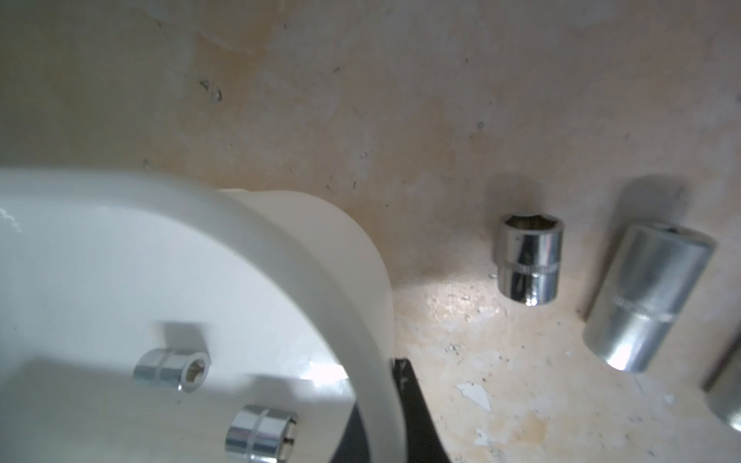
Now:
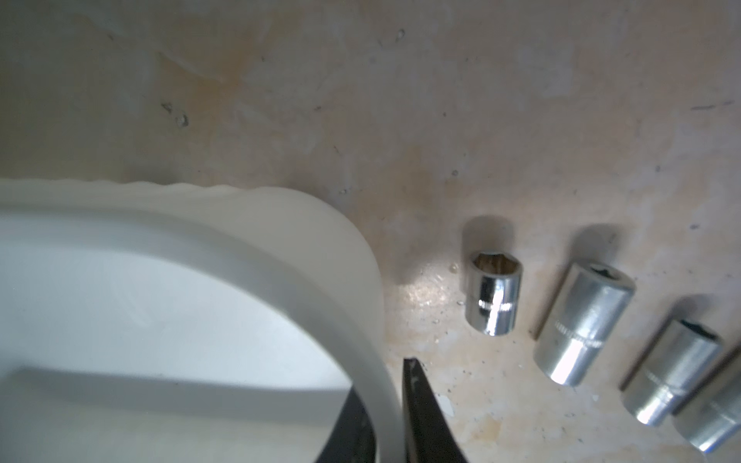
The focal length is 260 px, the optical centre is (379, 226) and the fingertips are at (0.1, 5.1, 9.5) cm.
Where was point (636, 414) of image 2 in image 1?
[730, 420]
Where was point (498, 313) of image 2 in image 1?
[538, 277]
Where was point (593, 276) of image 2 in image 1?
[657, 233]
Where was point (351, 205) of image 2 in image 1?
[371, 169]
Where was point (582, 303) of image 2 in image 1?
[643, 266]
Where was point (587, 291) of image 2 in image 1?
[650, 252]
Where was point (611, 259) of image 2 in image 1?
[681, 219]
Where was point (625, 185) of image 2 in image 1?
[693, 123]
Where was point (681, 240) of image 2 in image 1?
out of view
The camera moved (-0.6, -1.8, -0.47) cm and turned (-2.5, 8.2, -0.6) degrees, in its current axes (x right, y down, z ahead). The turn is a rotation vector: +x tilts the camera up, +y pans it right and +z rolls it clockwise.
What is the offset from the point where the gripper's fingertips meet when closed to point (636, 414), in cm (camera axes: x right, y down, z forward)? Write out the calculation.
In image 1: (730, 420)
Lens distortion: small, but non-square pixels can throw off triangulation
Depth ≈ 11.9 cm
Right of the camera ≈ 11.8 cm
Down from the camera ≈ 8.1 cm
From the fingertips = (right, down, depth) - fingertips = (11.8, 8.1, 11.9) - (0.1, 5.1, 9.5) = (11.7, 3.0, 2.4) cm
Would the fingertips close on that exact spot? no
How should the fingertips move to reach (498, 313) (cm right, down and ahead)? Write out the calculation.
In image 1: (538, 277)
Lens distortion: small
Without the rotation = (538, 277) rotated by (2.5, -8.2, 0.6) degrees = (489, 263)
Shift in y = 263 - 313 = -50 px
Pixels from centre = 263 - 226 = 37 px
Depth = (focal length * move down - pixels from centre * move ahead) / shift = (260 * (-1.8) - 37 * (-0.47)) / (-50) = (-468 - (-17.39)) / (-50) = -450.61 / (-50) = 9.0 cm
Right of the camera ≈ 4.1 cm
Down from the camera ≈ 2.8 cm
From the fingertips = (right, down, depth) - fingertips = (4.1, 2.8, 9.0) - (0.1, 5.1, 9.5) = (4.0, -2.3, -0.5) cm
Would the fingertips close on that exact spot? no
